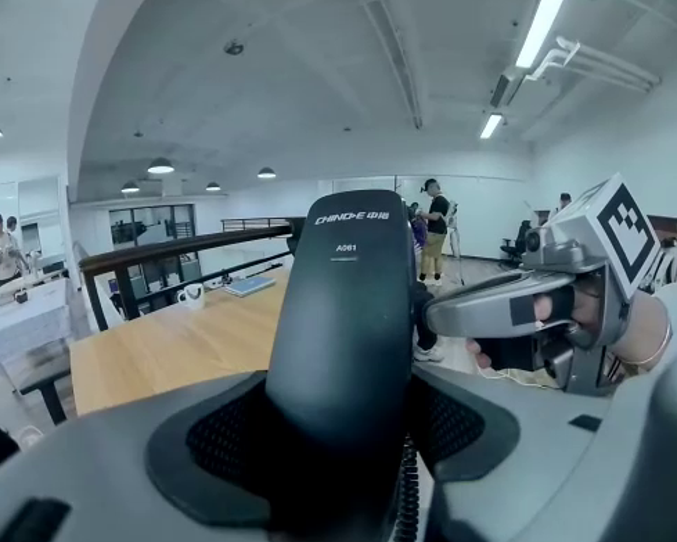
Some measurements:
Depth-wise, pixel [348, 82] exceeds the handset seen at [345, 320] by 2.67 m.
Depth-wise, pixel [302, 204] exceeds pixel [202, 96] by 3.42 m.
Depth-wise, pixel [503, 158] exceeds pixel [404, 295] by 4.07 m.
